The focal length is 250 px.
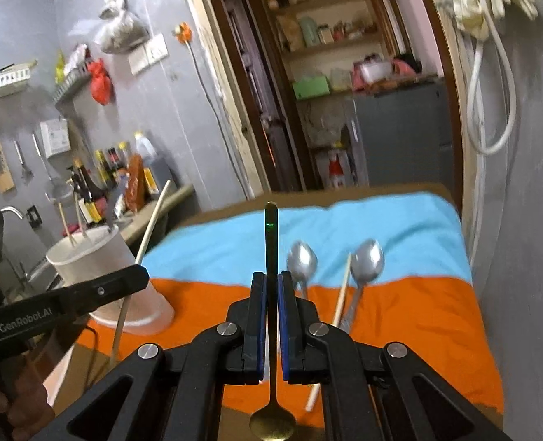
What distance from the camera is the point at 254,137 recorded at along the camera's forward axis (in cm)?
79.9

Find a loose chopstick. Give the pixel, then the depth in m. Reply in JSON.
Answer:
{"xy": [340, 302], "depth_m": 0.244}

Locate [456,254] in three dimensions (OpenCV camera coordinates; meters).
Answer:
(0.225, 0.043, 0.247)

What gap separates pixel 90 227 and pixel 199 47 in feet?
2.624

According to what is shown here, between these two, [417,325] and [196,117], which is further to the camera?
[196,117]

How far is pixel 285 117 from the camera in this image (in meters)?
1.486

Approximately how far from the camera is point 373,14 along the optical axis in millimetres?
1311

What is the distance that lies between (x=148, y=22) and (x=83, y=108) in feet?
1.718

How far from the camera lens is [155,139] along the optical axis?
820 mm

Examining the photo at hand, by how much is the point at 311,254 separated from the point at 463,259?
198 millimetres

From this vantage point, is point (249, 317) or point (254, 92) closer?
point (249, 317)

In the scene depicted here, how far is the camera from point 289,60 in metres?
1.703

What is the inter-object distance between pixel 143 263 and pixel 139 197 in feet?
1.511

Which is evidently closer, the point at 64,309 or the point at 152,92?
the point at 64,309

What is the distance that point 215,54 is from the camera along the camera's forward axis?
633 mm

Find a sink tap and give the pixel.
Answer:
(15,212)

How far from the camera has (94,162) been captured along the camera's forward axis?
94.2 centimetres

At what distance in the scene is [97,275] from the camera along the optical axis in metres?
0.226

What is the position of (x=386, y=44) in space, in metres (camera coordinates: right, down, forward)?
(0.841, -1.266, 1.362)

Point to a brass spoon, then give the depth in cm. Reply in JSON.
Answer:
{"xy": [272, 427], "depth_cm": 9.1}
